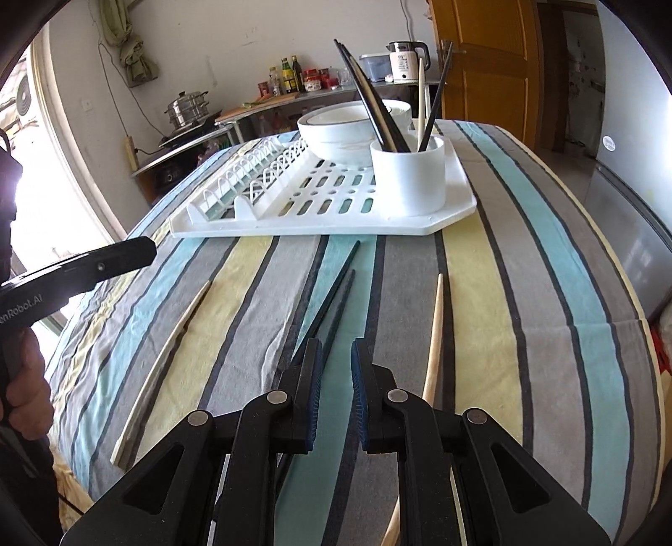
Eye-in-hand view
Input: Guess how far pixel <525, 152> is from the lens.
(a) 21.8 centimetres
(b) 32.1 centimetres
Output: (b) 32.1 centimetres
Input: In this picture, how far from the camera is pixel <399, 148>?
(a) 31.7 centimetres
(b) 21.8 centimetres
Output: (b) 21.8 centimetres
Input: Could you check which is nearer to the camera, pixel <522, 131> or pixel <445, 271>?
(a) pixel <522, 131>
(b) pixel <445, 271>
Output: (b) pixel <445, 271>
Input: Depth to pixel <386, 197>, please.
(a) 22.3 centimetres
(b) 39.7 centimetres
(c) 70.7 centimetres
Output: (a) 22.3 centimetres
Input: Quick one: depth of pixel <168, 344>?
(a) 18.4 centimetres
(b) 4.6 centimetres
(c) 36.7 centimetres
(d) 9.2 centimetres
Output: (a) 18.4 centimetres
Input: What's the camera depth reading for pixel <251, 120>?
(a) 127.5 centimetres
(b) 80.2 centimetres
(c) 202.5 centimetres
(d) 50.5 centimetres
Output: (a) 127.5 centimetres
